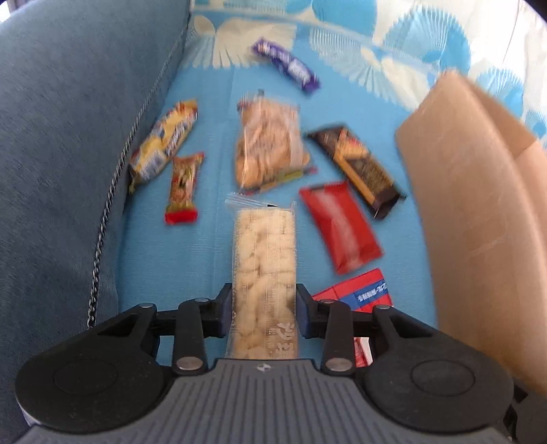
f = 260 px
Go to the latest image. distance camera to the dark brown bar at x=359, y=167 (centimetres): 23.3
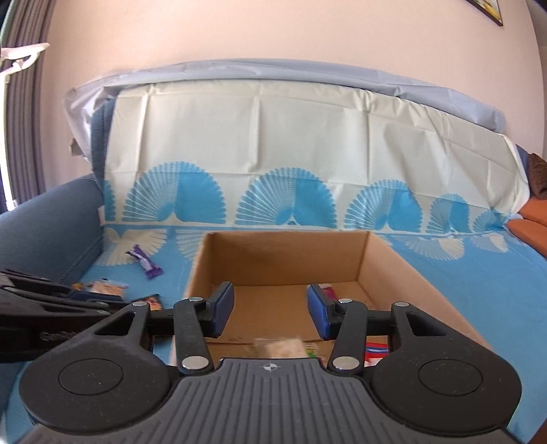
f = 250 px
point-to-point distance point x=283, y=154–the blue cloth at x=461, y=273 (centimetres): 56.8
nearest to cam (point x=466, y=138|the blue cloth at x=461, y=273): blue cloth at x=461, y=273
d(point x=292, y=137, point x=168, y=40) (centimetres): 56.5
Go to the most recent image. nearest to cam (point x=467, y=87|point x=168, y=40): point x=168, y=40
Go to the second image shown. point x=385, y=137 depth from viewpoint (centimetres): 67.1
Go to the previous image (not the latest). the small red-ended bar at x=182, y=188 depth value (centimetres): 19.5
